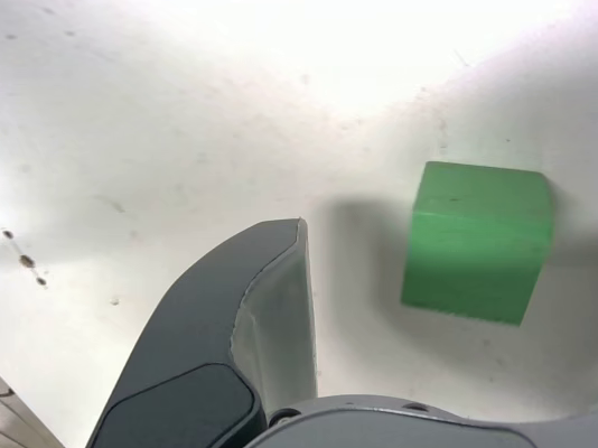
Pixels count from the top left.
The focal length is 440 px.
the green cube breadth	4.1 centimeters
